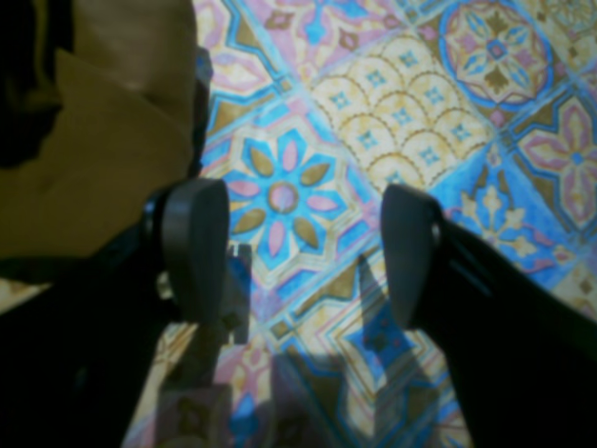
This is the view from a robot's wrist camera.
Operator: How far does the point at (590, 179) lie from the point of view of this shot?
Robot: about 22.1 cm
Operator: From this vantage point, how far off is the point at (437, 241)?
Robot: about 7.8 cm
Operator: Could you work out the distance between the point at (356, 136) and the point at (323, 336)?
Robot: about 11.1 cm
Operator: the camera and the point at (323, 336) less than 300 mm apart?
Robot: yes
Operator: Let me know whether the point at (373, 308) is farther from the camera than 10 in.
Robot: no
